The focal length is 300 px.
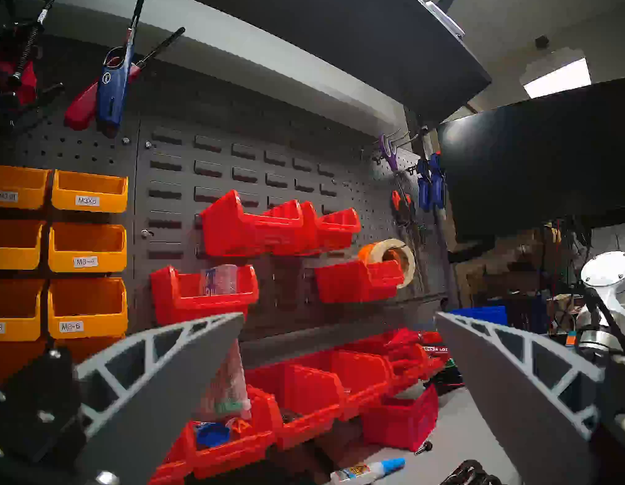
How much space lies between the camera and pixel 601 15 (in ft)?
4.101

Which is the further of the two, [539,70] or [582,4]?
[582,4]

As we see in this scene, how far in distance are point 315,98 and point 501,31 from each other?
161.0 cm

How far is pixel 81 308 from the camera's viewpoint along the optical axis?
1.232 ft

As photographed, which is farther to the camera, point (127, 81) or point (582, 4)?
point (582, 4)

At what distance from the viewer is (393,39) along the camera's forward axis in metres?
0.715

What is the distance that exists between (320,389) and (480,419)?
12.71 inches

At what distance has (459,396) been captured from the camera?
617 millimetres

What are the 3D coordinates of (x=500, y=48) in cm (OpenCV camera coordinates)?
(126.9, -132.3, 173.4)

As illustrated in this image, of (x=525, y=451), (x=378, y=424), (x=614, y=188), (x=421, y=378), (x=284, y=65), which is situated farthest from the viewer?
(x=284, y=65)

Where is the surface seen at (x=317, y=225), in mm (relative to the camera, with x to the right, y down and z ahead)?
(8, -25, 470)

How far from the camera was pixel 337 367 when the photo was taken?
1.774ft

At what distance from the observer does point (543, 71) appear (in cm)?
97.2

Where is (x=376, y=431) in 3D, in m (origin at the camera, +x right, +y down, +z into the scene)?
(0.104, 0.317, 0.475)

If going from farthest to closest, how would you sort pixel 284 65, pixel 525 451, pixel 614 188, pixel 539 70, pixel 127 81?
pixel 539 70, pixel 284 65, pixel 614 188, pixel 127 81, pixel 525 451

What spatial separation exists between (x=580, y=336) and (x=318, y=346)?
499 mm

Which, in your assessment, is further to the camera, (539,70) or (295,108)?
(539,70)

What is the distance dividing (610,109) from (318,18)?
0.833m

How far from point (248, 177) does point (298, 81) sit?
0.478 metres

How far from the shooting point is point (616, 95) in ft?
2.028

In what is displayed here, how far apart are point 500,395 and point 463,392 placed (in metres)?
0.708

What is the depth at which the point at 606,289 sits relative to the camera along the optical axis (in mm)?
294

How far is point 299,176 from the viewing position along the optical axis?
26.92 inches
